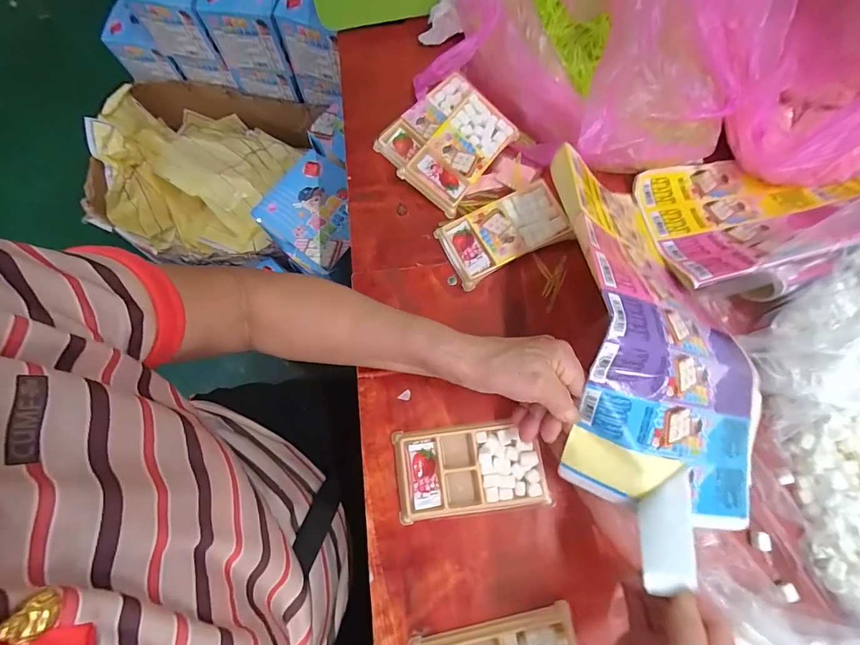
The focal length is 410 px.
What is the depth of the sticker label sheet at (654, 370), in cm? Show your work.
Edge pixels: (561, 147), (674, 593)
Actual size ≈ 38.3 cm
Size in pixels = √((674 − 561)² + (593 − 147)²) = 460 px
Distance from the camera = focal length × actual size ÷ size in pixels = 410 × 38.3 ÷ 460 = 34.1 cm
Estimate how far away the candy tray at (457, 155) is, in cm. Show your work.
Edge pixels: (499, 111), (424, 195)
Actual size ≈ 12.8 cm
Size in pixels = √((499 − 424)² + (195 − 111)²) = 113 px
Distance from the camera = focal length × actual size ÷ size in pixels = 410 × 12.8 ÷ 113 = 46.4 cm
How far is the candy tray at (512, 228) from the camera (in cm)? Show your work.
Edge pixels: (449, 261), (559, 203)
Actual size ≈ 13.6 cm
Size in pixels = √((559 − 449)² + (261 − 203)²) = 124 px
Distance from the camera = focal length × actual size ÷ size in pixels = 410 × 13.6 ÷ 124 = 45.0 cm
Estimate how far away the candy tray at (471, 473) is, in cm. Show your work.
Edge pixels: (397, 479), (542, 463)
Actual size ≈ 13.6 cm
Size in pixels = √((542 − 397)² + (479 − 463)²) = 146 px
Distance from the camera = focal length × actual size ÷ size in pixels = 410 × 13.6 ÷ 146 = 38.2 cm
